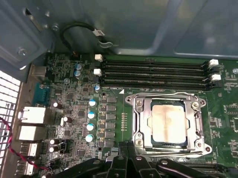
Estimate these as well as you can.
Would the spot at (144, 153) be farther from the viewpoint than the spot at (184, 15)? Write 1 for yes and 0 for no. 1
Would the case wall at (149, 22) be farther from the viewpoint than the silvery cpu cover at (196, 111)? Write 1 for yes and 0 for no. 0
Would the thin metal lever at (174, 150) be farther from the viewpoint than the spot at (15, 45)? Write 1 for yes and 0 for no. 1
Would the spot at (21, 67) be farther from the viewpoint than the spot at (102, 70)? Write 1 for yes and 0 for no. 0
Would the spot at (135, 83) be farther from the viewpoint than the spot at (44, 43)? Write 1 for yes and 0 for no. 1
